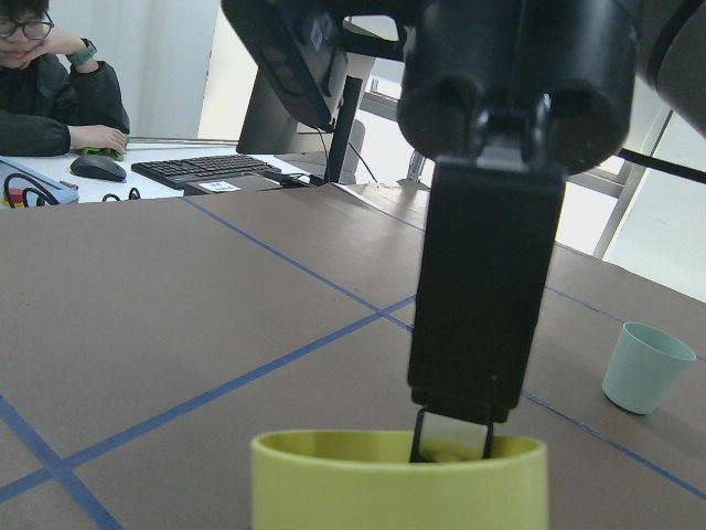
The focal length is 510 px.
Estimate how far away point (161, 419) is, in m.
0.38
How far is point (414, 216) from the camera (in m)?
1.09
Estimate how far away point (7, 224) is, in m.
0.58
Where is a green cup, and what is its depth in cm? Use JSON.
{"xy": [651, 359], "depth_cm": 55.2}
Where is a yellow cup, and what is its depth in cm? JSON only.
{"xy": [317, 479], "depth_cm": 11.1}
